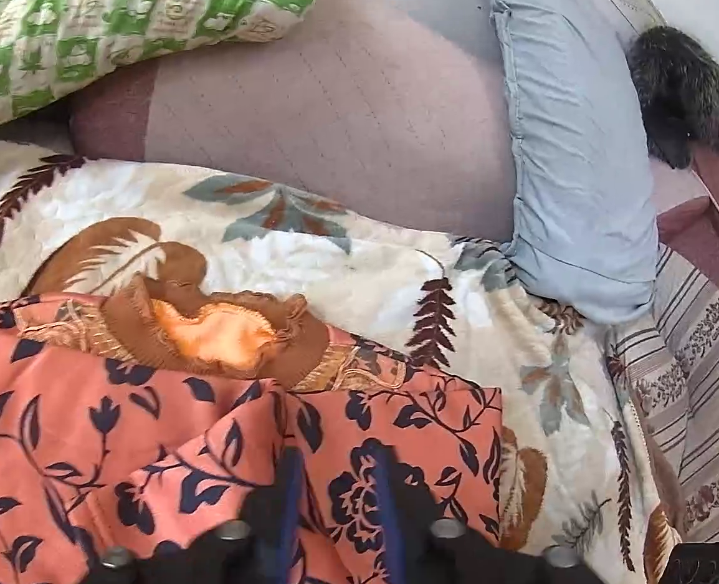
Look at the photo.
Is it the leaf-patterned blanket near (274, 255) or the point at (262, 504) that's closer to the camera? the point at (262, 504)
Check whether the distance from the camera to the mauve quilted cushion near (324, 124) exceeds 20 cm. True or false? true
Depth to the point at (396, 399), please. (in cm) about 27.3 cm
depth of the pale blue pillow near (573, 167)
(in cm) about 37.4 cm
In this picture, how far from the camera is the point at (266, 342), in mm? about 258 mm
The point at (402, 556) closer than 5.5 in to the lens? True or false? true
